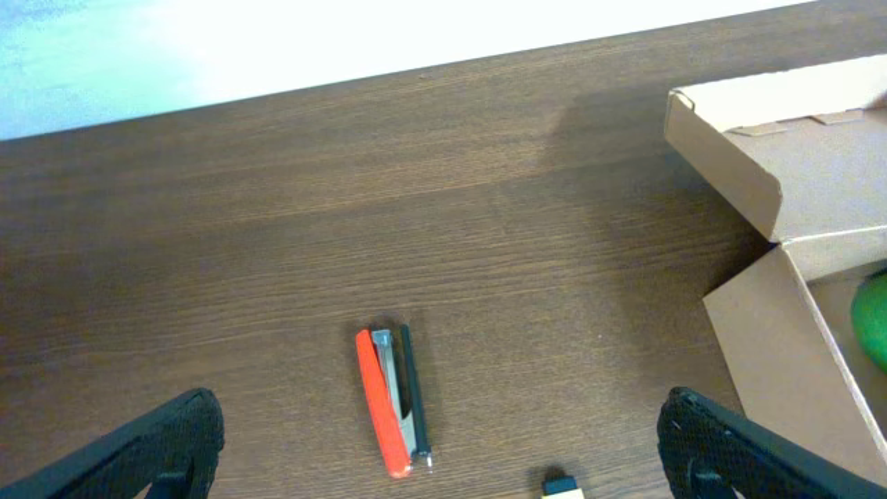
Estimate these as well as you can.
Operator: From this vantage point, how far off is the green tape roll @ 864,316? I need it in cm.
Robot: About 31.4 centimetres.
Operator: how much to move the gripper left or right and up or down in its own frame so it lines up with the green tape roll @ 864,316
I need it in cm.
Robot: 29.7 centimetres right, 10.8 centimetres down.
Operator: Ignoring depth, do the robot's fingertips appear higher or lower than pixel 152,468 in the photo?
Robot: Higher.
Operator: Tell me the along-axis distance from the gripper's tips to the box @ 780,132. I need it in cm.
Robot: About 27.8 centimetres.
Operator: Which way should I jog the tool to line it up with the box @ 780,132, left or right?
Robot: Right.
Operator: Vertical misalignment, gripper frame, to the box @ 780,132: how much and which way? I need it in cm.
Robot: 0.3 centimetres up.
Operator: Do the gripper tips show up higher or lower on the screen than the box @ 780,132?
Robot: Lower.
